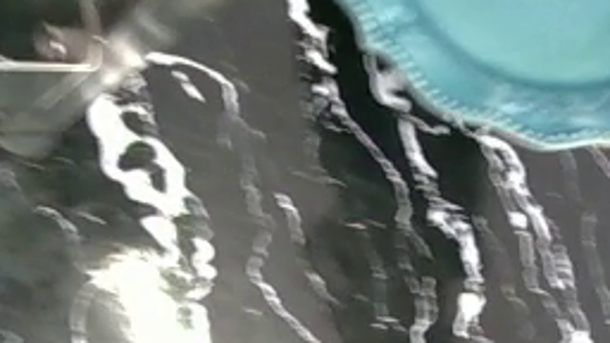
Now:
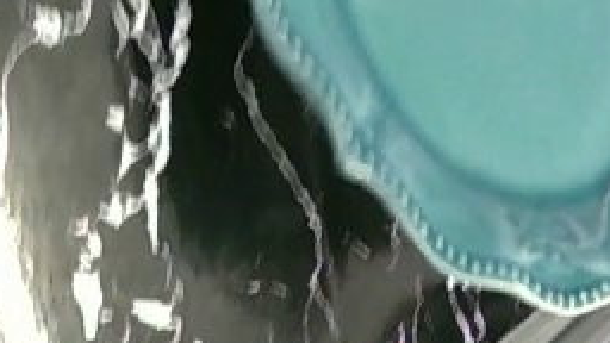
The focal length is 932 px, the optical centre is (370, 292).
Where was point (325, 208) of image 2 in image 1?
out of view
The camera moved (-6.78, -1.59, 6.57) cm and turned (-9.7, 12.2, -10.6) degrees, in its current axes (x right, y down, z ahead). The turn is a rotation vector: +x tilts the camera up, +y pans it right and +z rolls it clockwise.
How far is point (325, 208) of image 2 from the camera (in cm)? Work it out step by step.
Same point in image 1: out of view, so can't triangulate
Estimated depth ≈ 27.9 cm
